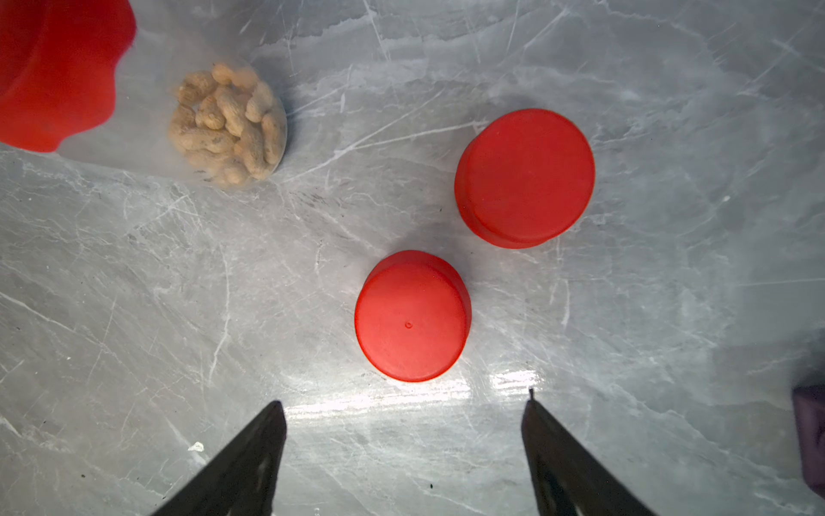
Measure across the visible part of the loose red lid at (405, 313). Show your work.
Physical size ≈ 6.5 cm
Edges: (359, 296), (467, 337)
Size in the image = √((467 - 359)² + (337 - 296)²) = 116 px
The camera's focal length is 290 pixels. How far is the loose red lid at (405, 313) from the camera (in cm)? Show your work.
Depth = focal length × physical size / size in the image = 290 × 6.5 / 116 = 16.2 cm
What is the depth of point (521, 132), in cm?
14.8
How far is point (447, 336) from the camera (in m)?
0.16
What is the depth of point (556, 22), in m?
0.17
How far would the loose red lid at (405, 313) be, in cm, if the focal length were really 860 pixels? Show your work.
Depth = focal length × physical size / size in the image = 860 × 6.5 / 116 = 48.2 cm
